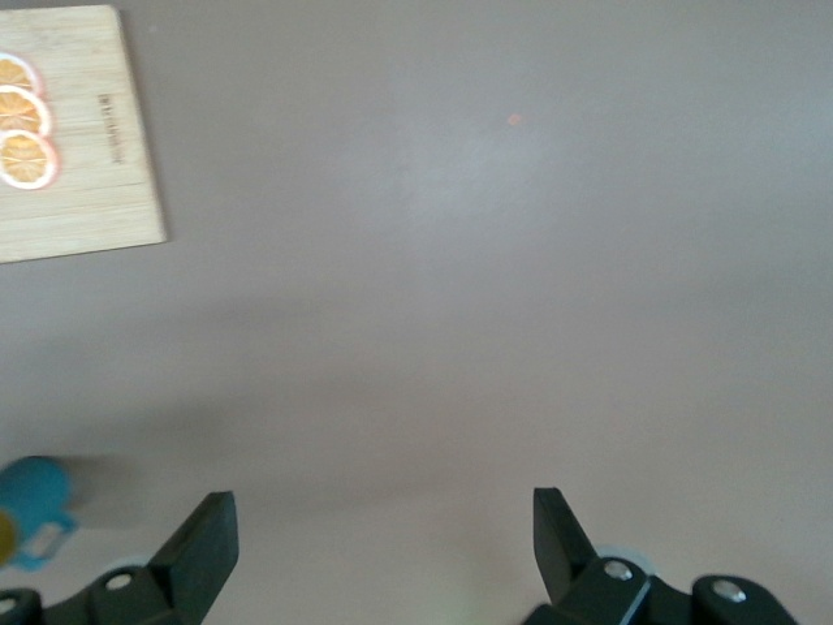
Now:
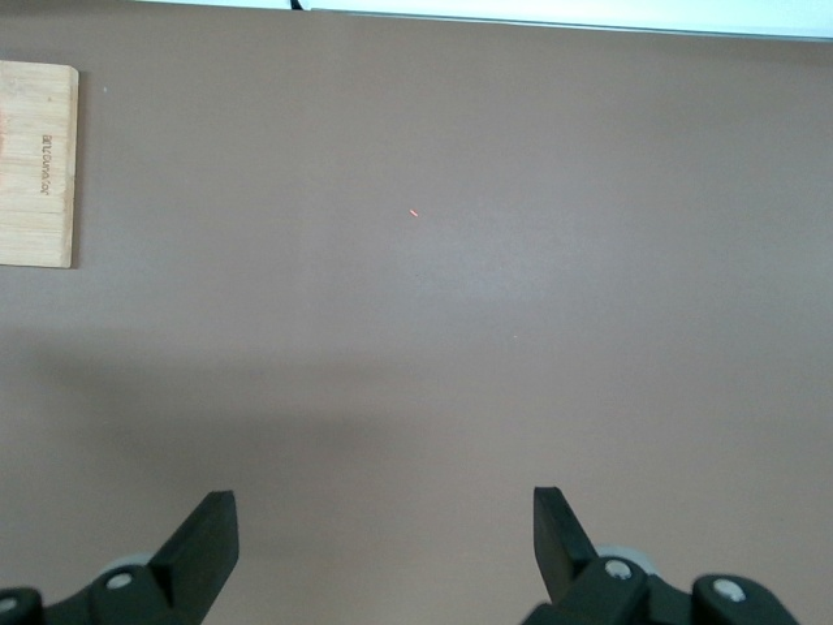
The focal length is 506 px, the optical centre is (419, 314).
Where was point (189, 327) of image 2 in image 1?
[307, 280]
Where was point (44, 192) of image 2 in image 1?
[117, 161]
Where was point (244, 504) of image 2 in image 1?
[395, 439]
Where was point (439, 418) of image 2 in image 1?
[564, 320]
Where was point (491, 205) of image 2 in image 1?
[588, 99]
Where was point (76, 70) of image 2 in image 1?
[115, 10]
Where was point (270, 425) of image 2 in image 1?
[407, 360]
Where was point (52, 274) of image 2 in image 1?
[150, 251]
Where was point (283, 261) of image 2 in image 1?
[391, 193]
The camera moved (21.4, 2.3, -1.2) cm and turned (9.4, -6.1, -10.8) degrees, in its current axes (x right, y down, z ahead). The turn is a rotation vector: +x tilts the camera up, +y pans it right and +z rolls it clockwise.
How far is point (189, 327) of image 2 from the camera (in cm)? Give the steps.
Same point in image 1: (307, 280)
Lens distortion: small
With the camera's turn undone = (307, 280) rotated by (-9.4, 6.1, 10.8) degrees = (363, 348)
Shift in x = 363 - 189 = 174 px
Pixels from centre = 363 - 419 = -56 px
Depth = (focal length · move right - pixels from centre · move ahead) / shift = (506 · 21.4 - (-56) · (-1.2)) / 174 = (10828.4 - 67.2) / 174 = 10761.2 / 174 = 61.8 cm
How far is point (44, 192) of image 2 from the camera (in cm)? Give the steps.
Same point in image 1: (117, 161)
Lens distortion: small
With the camera's turn undone = (117, 161) rotated by (-9.4, 6.1, 10.8) degrees = (219, 210)
Shift in x = 219 - 44 = 175 px
Pixels from centre = 219 - 419 = -200 px
Depth = (focal length · move right - pixels from centre · move ahead) / shift = (506 · 21.4 - (-200) · (-1.2)) / 175 = (10828.4 - 240) / 175 = 10588.4 / 175 = 60.5 cm
